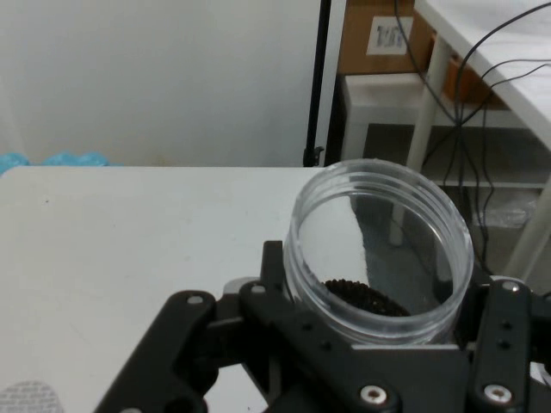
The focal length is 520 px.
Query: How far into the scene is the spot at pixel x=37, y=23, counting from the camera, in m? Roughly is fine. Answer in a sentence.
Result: Looking through the camera, the spot at pixel x=37, y=23 is about 1.12 meters away.
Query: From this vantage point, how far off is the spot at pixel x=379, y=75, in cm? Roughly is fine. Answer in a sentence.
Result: The spot at pixel x=379, y=75 has a depth from the camera of 143 centimeters.
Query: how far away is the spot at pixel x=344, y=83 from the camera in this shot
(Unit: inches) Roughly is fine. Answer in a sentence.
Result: In camera coordinates, the spot at pixel x=344, y=83 has a depth of 55 inches.
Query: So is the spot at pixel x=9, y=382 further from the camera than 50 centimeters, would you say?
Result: yes
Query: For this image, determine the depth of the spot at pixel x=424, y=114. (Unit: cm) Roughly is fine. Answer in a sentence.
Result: The depth of the spot at pixel x=424, y=114 is 126 centimeters.
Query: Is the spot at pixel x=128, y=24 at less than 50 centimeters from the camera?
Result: no
